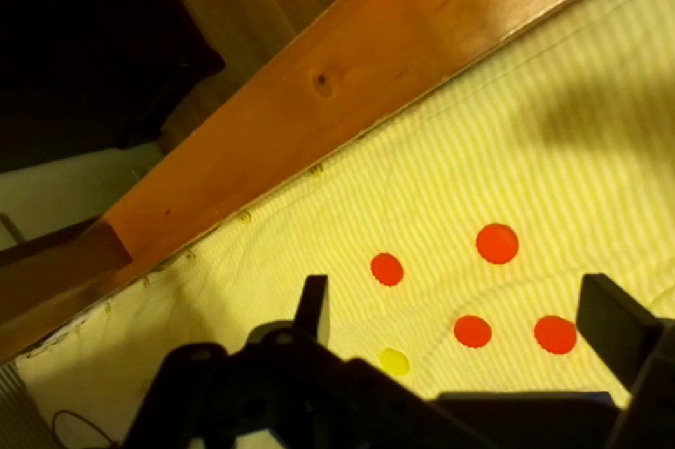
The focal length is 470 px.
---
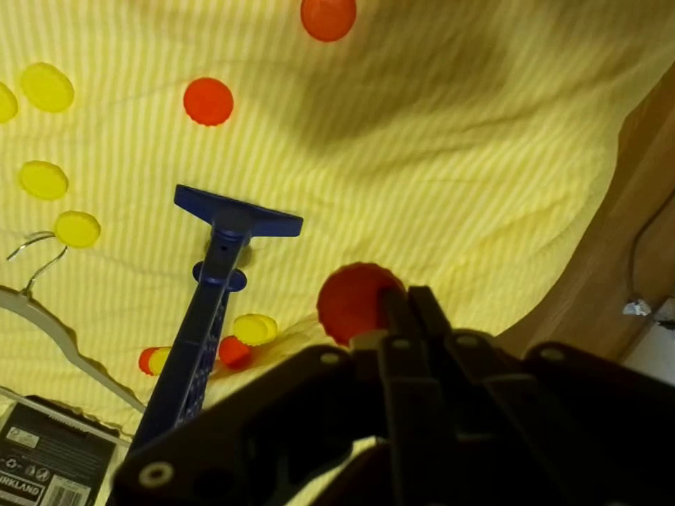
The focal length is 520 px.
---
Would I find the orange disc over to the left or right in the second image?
Left.
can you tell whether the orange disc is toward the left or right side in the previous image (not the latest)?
Right.
